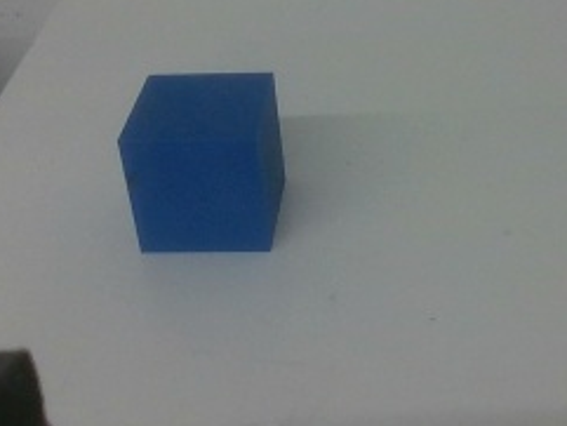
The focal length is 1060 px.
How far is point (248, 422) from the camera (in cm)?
32.2
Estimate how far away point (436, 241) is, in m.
0.39
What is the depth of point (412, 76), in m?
0.51
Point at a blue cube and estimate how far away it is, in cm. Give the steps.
Location: (201, 142)
Endpoints: (201, 76), (201, 250)
Size in the image = 250 - 76 = 174 px
Physical size ~ 6.5 cm
Distance from the camera = focal length * physical size / size in the image = 1060 * 6.5 / 174 = 39.6 cm
